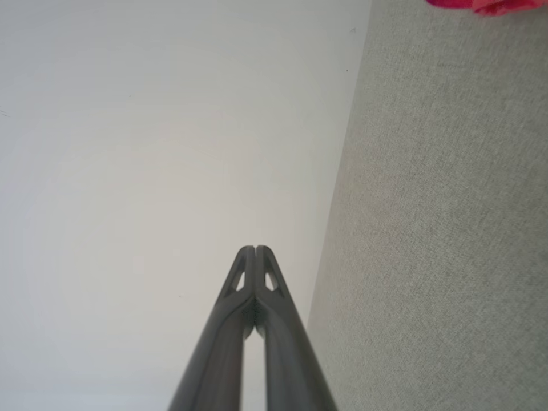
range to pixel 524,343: 13 centimeters
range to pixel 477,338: 15 centimeters
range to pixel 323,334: 41 centimeters
